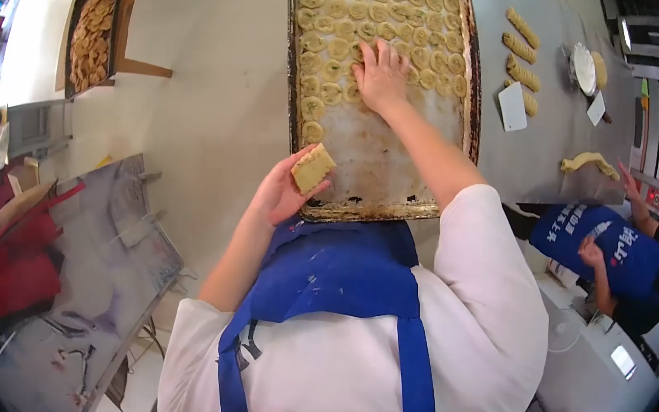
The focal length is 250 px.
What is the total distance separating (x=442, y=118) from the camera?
48.8cm

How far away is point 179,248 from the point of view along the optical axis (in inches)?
54.55

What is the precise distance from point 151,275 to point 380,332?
1415mm

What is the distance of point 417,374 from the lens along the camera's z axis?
0.160m

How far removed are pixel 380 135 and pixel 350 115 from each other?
7.5 cm

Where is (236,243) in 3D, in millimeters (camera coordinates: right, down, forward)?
(-149, 62, 382)

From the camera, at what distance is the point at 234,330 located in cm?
23.8

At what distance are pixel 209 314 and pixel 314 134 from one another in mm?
383

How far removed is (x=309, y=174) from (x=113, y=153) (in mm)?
1594

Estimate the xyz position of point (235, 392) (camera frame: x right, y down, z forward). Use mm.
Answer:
(-84, 173, 172)

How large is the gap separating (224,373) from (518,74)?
2.762 ft

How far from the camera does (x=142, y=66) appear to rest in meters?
0.760

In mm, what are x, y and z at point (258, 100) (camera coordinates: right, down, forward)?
(-367, -537, 1178)

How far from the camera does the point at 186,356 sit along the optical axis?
0.245 m

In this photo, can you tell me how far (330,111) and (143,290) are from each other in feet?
4.211

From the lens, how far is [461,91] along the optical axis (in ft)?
1.530

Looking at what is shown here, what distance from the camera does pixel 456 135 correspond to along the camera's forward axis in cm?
50.2

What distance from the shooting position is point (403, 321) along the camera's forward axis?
202mm
